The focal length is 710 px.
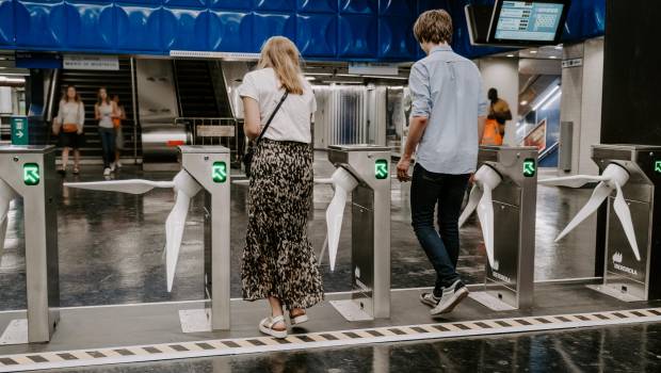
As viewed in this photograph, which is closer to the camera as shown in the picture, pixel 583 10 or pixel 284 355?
pixel 284 355

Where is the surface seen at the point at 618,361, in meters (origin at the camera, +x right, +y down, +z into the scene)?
(1.33, 0.81, 3.27)

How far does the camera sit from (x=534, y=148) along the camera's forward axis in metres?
4.13

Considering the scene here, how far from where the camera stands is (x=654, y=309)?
4152mm

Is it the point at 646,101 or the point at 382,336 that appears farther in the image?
the point at 646,101

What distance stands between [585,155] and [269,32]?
5.94 metres

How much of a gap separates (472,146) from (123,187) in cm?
188

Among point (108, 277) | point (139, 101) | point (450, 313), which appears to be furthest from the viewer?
point (139, 101)

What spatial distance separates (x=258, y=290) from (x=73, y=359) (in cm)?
92

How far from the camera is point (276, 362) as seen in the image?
10.6 ft

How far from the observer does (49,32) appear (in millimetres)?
12133

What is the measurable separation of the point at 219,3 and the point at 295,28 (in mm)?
1460

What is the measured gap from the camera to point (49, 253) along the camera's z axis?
352cm

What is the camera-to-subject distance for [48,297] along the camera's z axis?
3.48m

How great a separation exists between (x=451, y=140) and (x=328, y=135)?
68.2ft

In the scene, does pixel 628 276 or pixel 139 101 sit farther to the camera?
pixel 139 101

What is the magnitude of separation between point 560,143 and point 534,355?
31.6 feet

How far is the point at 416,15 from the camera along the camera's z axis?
45.0 ft

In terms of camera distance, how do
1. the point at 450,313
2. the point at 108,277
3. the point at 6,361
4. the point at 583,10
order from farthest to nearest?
the point at 583,10 → the point at 108,277 → the point at 450,313 → the point at 6,361

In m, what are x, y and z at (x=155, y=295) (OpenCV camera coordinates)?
(-1.12, 0.70, 4.52)

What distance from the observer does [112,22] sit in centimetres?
1232

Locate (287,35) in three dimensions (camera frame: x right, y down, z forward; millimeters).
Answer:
(-798, -2789, 13086)

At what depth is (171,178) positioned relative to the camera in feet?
39.6
